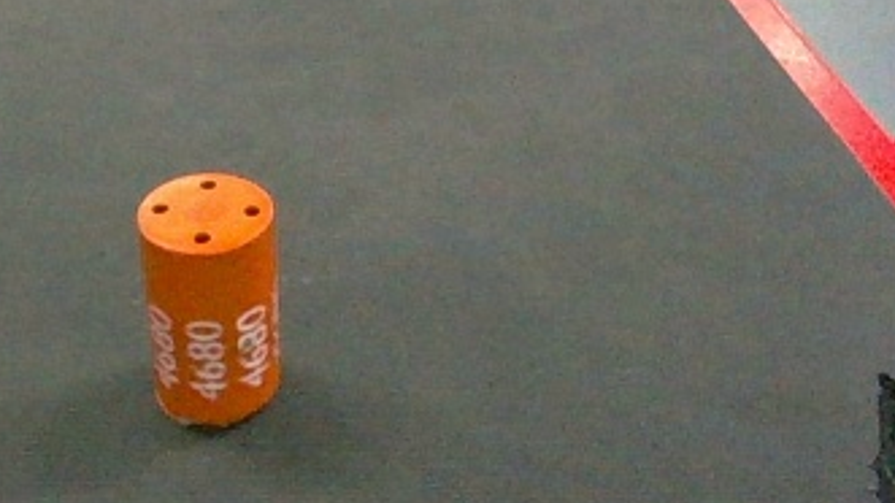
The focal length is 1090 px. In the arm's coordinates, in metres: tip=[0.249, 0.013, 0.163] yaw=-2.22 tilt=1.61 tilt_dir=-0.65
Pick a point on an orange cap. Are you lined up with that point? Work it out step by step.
Orange cap: at (212, 304)
Where the gripper would land, going straight down: below the image
Gap right in the image ≈ -0.046 m
Gap up in the image ≈ 0.198 m
Image right, in the arm's axes = (cos(yaw), sin(yaw)) = (cos(-2.22), sin(-2.22)) = (-0.605, -0.797)
Image up, in the arm's axes = (-sin(yaw), cos(yaw)) = (0.797, -0.605)
Move = gap right × image right + gap up × image up = -0.046 × (-0.605, -0.797) + 0.198 × (0.797, -0.605) = (0.186, -0.083) m
New position = tip + move = (0.249, 0.013) + (0.186, -0.083) = (0.435, -0.070) m
Length of the move = √(0.186² + (-0.083)²) = 0.204 m
Lined up (within 0.02 m)? 0.204 ≥ 0.02, so no
